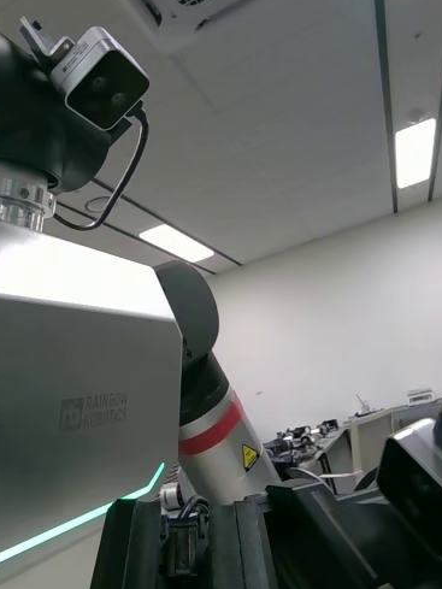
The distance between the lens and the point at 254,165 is 350 centimeters.
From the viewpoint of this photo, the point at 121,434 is 27 centimeters away.
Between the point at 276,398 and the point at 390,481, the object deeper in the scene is the point at 276,398.
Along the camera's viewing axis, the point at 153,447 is 30 centimeters out.
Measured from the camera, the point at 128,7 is 186 centimeters away.
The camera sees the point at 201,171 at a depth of 342 centimeters.
